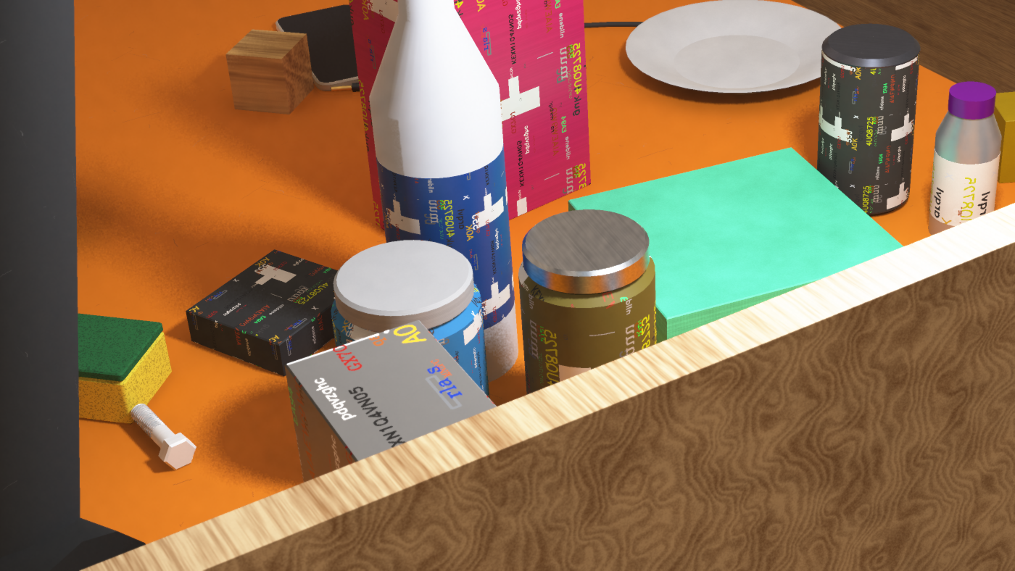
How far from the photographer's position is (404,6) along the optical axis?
0.946 m

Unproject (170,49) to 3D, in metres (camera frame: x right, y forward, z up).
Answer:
(-0.303, 1.522, 0.212)

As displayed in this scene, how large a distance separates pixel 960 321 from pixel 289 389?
0.285 metres

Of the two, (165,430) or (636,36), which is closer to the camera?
(165,430)

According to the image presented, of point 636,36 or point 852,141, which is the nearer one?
point 852,141

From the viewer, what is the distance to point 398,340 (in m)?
0.731

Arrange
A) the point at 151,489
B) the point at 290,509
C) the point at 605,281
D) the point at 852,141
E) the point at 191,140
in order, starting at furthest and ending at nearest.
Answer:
the point at 191,140
the point at 852,141
the point at 151,489
the point at 605,281
the point at 290,509

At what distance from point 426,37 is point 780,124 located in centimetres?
45.9

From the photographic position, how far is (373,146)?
46.79 inches

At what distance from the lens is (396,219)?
1002 millimetres

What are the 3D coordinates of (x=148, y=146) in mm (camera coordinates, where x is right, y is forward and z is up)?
(-289, 1363, 112)

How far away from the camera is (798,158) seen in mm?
1210

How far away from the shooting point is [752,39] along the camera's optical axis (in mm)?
1452

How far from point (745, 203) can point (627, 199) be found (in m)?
0.081

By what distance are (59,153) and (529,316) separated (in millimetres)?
328

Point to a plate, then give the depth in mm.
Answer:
(731,46), 1444 mm

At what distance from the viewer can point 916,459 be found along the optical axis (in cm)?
63.0

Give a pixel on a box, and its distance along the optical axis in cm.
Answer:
[268,312], 109.6 cm

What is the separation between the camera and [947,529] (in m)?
0.661
